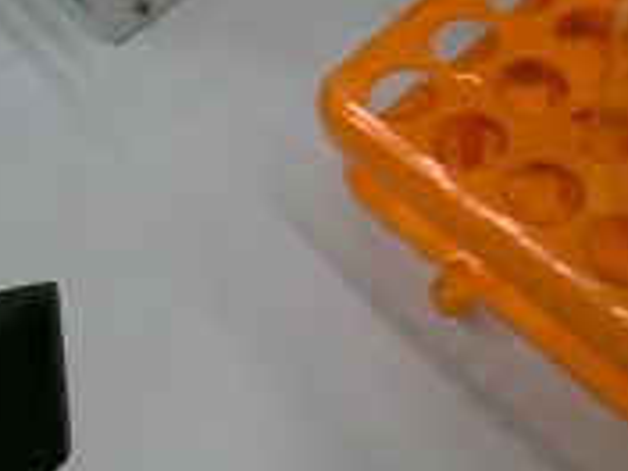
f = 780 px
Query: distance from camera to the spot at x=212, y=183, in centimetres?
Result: about 25.4cm
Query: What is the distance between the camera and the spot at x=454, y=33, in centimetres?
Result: about 22.7cm
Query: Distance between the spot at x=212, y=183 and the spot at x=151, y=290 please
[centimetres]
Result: about 4.1cm
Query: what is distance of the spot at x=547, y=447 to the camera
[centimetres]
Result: about 19.0cm
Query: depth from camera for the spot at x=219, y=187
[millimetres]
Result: about 253mm
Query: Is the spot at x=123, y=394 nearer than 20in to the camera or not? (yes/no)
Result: yes
